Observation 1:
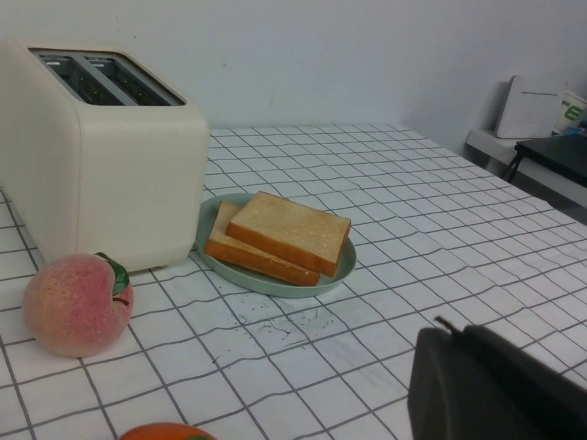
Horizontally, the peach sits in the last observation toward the left.
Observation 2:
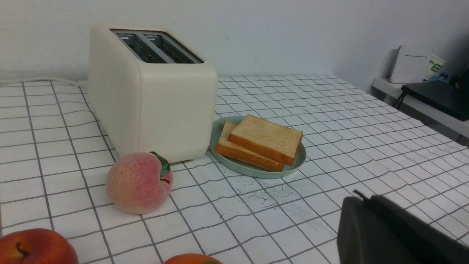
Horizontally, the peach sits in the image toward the left.
